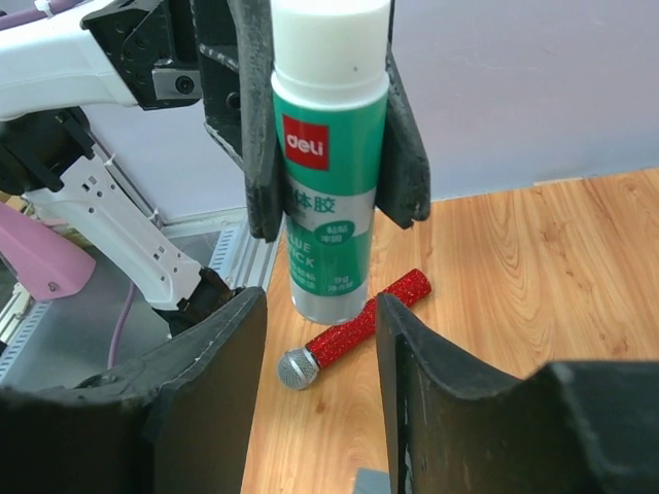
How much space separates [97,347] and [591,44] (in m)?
0.871

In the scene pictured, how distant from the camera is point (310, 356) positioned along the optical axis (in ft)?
1.824

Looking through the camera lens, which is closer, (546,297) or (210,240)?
(546,297)

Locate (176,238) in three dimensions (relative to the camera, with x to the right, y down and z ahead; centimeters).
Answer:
(-30.3, -1.7, 88.1)

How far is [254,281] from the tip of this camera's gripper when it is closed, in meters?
0.598

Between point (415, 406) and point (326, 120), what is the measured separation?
0.162 ft

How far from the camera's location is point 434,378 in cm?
7.3

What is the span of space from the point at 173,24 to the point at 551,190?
0.656m

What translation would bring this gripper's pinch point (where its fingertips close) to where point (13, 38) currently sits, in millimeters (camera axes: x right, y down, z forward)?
(-202, -153, 138)

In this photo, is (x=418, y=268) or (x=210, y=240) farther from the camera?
(x=210, y=240)

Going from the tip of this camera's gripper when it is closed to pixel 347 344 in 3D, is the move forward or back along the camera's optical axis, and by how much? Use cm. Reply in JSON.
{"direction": "forward", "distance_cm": 41.8}

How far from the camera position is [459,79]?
0.633 meters

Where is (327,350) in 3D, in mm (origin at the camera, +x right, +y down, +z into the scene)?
(-2, 131, 561)

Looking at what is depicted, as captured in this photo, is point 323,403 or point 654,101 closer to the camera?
point 323,403

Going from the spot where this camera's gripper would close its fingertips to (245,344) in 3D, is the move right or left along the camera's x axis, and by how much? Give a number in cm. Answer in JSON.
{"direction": "left", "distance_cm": 2.0}

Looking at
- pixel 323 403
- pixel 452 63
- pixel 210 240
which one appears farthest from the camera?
pixel 210 240

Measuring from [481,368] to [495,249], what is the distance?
1.931 feet

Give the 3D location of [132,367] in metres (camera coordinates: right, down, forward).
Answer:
(-0.038, 0.023, 0.085)

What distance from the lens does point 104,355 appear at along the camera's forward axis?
0.721 m

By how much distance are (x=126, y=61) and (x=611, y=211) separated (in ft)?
2.070

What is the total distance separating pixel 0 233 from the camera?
752mm

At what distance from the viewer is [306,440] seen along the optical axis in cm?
52.6

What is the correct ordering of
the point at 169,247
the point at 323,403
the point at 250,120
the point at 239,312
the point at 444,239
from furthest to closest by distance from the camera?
the point at 444,239, the point at 323,403, the point at 169,247, the point at 239,312, the point at 250,120

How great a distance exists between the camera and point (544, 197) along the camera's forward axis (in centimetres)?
66.7

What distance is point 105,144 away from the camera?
80.4 centimetres

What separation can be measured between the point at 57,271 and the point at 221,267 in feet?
1.029

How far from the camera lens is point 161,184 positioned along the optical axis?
2.828ft
